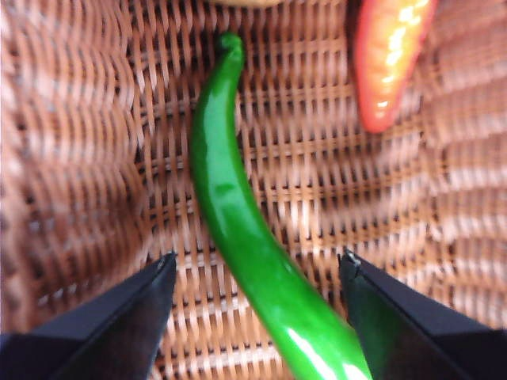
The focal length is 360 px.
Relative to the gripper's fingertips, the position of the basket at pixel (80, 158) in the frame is higher.
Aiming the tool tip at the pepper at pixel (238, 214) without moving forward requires 7 mm to the left and 17 mm up.
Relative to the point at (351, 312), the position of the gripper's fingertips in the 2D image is higher.
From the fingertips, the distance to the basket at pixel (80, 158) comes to 72 mm.
